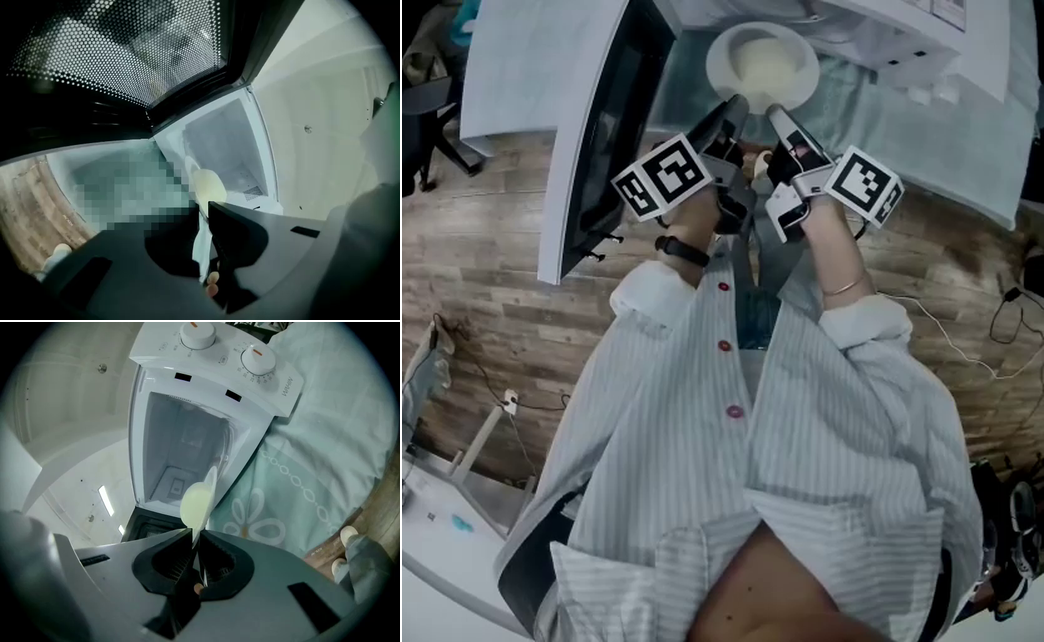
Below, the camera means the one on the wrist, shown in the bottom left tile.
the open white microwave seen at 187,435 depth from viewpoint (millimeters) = 388
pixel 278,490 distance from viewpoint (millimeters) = 114
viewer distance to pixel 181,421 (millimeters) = 346
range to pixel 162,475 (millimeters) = 394
